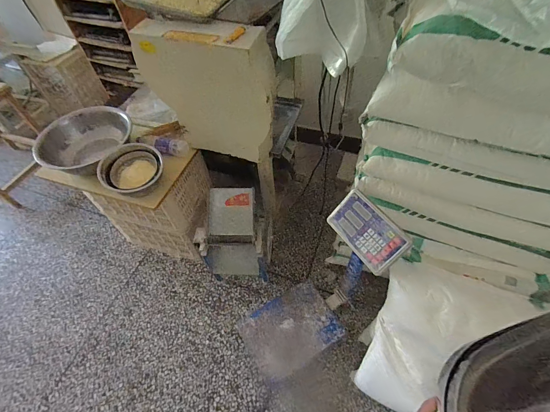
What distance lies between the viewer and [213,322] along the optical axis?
4.617ft

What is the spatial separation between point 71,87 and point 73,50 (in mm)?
297

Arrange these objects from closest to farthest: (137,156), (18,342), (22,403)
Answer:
1. (137,156)
2. (22,403)
3. (18,342)

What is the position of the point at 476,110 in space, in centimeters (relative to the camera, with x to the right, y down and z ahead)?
(45.3, -21.6, 64.1)

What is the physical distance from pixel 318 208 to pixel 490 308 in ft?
3.225

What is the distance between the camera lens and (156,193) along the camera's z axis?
116.2cm

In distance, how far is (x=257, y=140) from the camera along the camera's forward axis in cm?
107.4

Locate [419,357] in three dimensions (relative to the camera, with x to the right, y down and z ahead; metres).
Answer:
(0.493, 0.518, 0.972)

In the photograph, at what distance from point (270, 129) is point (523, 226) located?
33.04 inches

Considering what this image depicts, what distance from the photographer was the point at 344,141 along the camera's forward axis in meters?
1.753

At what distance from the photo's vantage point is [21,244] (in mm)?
1762

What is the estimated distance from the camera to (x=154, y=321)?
56.00 inches

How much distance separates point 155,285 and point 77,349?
432 mm

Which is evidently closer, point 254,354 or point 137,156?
point 137,156

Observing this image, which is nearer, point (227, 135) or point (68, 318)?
point (227, 135)

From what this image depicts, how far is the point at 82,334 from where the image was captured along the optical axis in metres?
1.412

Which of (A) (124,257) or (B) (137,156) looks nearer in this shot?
(B) (137,156)

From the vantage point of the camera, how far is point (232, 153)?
1186 mm

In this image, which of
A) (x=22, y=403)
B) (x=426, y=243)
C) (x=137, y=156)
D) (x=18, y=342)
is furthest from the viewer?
(x=18, y=342)

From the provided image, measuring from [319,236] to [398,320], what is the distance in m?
0.714

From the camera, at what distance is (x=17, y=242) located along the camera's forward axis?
177.6 centimetres

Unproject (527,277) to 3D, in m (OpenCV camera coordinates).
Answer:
(0.833, 0.235, 0.939)

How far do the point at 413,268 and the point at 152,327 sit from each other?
122.3 cm
